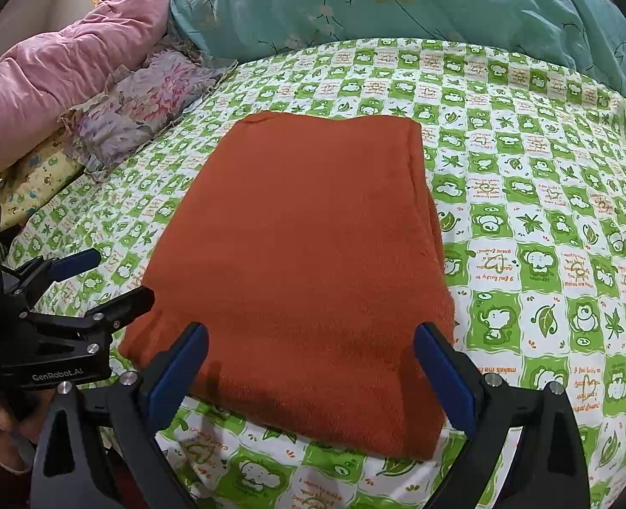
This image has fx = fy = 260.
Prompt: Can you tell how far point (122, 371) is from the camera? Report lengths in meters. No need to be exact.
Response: Approximately 0.17m.

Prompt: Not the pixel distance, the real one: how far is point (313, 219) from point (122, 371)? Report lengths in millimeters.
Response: Close to 218mm.

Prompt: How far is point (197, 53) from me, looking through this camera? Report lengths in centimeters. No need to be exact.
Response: Maybe 49cm.

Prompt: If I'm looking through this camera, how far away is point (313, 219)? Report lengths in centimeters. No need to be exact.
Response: Point (313, 219) sits about 19cm away.

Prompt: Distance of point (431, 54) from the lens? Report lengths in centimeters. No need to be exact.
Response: That's 32cm.

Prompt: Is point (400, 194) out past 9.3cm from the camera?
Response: yes

